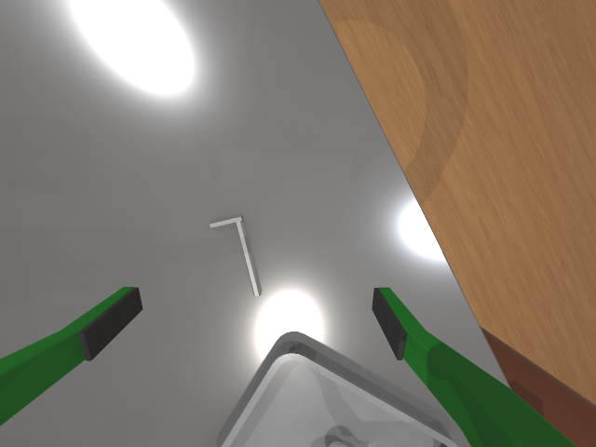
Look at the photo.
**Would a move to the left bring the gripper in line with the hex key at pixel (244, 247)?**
Yes.

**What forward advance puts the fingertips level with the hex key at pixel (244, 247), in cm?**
9.6

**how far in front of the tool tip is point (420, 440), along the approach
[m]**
0.060

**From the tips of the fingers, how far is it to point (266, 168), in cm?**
12.5

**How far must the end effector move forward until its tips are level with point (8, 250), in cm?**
10.6

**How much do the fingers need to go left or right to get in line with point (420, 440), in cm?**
right by 13.1

